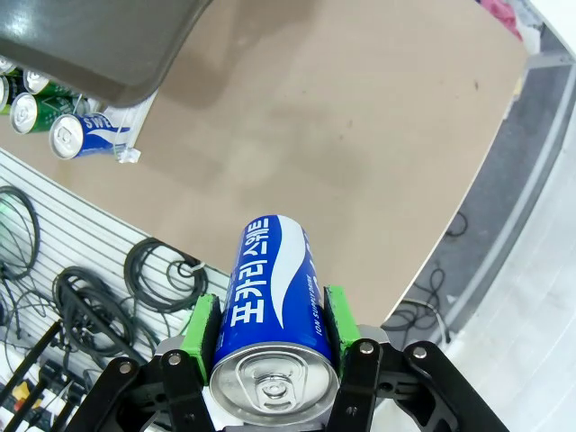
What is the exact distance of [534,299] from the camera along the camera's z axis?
114.2 centimetres

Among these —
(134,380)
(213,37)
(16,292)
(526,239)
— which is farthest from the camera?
(526,239)

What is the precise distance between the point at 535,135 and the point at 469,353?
121.0 centimetres

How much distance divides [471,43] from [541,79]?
1.497m

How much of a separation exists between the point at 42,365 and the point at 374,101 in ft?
3.397

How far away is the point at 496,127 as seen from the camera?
0.454 metres

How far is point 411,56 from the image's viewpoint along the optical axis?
419 mm

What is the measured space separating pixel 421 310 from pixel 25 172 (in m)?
1.716

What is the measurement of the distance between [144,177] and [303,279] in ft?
1.278

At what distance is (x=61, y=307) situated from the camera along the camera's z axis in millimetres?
638

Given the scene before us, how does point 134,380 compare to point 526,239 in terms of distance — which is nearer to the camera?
point 134,380

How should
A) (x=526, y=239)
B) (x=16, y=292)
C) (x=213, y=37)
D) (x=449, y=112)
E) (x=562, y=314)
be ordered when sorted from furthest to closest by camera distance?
(x=526, y=239) > (x=562, y=314) > (x=16, y=292) > (x=449, y=112) > (x=213, y=37)

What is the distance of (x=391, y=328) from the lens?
1.571 m

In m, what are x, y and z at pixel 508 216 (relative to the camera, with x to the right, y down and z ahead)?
(1.167, -0.048, 1.474)

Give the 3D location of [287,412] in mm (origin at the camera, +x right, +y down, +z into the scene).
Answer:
(-1, 74, 115)

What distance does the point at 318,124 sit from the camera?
44.6cm

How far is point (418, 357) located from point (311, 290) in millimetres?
62

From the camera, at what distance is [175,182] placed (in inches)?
18.13

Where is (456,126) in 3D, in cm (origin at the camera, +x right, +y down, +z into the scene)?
(26.3, -15.5, 45.2)

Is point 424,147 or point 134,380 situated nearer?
point 134,380

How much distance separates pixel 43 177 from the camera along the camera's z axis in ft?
1.913

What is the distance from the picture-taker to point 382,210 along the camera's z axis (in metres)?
0.485

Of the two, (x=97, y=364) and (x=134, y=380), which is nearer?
(x=134, y=380)
